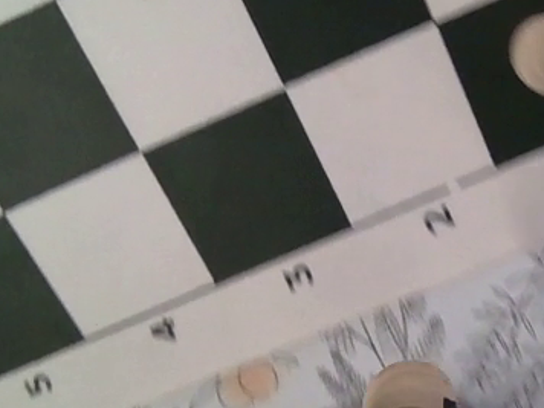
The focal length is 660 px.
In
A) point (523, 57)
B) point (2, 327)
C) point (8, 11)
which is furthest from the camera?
point (2, 327)

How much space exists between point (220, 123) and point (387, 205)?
4.3 centimetres

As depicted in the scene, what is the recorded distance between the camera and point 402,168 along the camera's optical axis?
0.153 meters

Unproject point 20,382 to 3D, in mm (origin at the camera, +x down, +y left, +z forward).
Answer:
(46, 63, 183)

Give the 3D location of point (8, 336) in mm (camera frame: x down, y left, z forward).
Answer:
(34, 65, 180)

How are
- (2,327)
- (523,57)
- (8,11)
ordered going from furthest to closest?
(2,327) → (8,11) → (523,57)

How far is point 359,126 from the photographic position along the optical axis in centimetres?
15.2

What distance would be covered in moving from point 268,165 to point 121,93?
3.6cm

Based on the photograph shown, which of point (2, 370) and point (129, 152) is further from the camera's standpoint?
point (2, 370)

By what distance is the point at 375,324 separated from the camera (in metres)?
0.166

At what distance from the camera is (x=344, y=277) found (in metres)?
0.162

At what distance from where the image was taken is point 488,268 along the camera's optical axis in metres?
0.157

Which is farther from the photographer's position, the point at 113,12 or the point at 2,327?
the point at 2,327

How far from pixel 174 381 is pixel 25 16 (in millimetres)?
93

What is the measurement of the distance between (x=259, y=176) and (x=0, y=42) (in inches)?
2.49

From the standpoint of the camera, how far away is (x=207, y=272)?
0.550ft

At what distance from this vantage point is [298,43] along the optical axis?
15.0cm

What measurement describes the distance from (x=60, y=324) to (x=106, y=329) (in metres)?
0.011

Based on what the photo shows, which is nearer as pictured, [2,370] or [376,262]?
[376,262]

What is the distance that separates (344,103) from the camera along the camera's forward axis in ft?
0.497

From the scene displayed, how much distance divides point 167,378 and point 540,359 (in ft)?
0.319

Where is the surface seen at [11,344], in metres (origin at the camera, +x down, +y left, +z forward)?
(0.036, 0.064, 0.181)

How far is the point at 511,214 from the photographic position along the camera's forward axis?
0.152 meters
